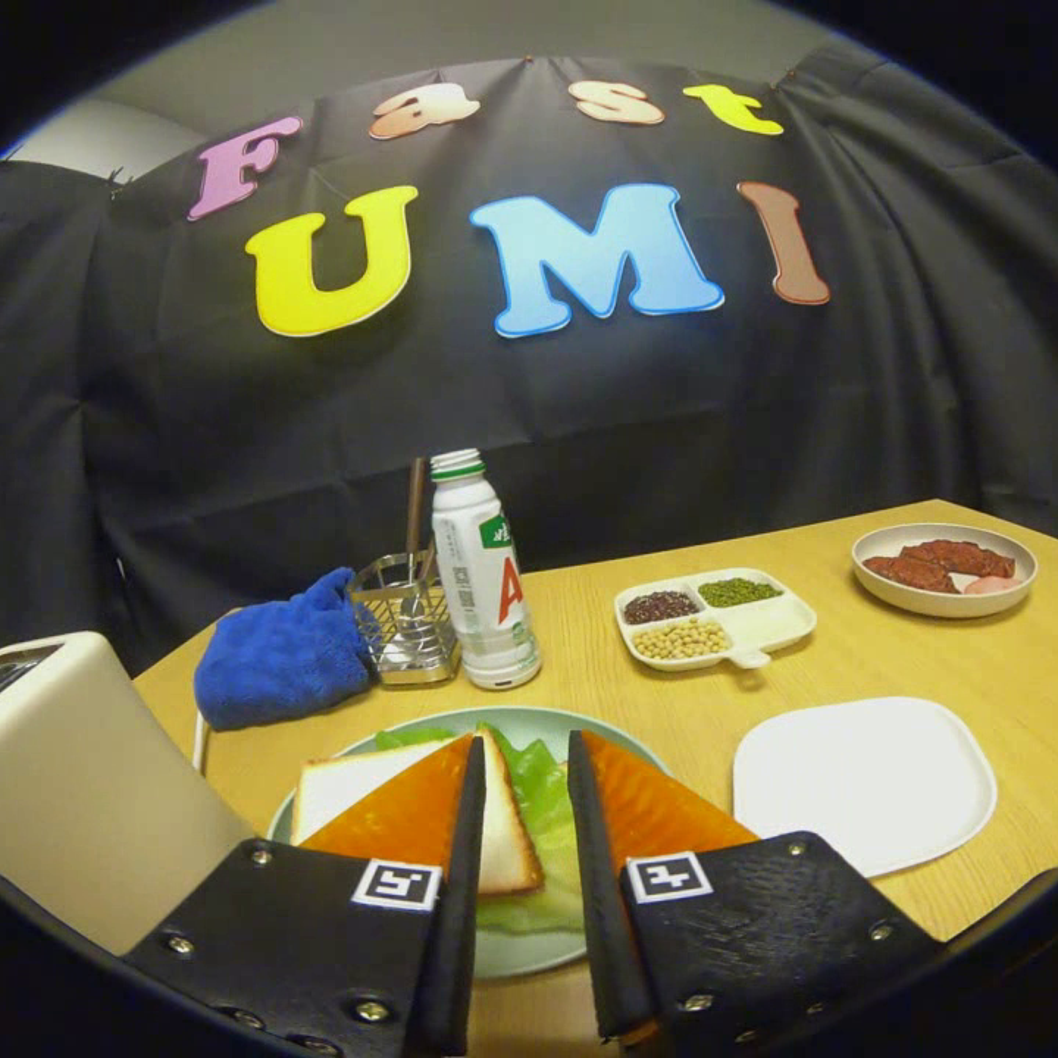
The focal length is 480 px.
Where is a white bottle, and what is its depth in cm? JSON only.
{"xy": [482, 587], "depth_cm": 34.3}
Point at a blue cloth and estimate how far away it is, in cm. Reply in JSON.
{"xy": [282, 648], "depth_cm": 37.9}
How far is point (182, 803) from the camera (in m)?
0.14
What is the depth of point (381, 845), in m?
0.08
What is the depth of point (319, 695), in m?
0.36
